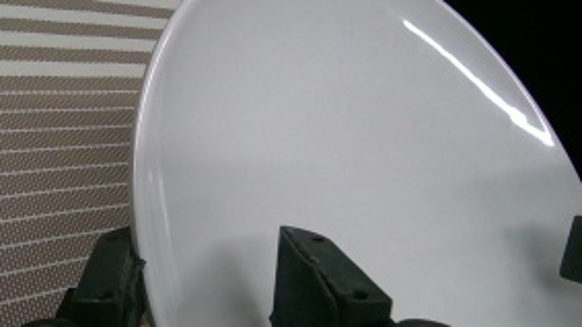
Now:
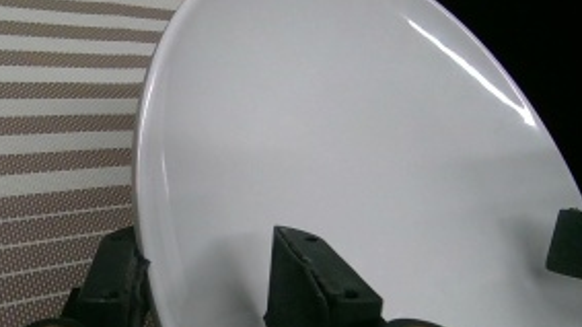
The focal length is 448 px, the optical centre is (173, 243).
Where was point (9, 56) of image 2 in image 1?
out of view
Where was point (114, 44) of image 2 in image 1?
out of view
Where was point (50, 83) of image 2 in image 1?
out of view
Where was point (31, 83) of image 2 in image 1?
out of view
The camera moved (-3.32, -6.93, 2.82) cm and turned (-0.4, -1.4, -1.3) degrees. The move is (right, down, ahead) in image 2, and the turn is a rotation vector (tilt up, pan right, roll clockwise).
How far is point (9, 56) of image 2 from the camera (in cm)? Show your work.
Same point in image 1: out of view, so can't triangulate
Depth by eye ~ 23.6 cm
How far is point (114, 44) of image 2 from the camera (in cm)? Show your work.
Same point in image 1: out of view, so can't triangulate
Depth by eye ~ 27.0 cm
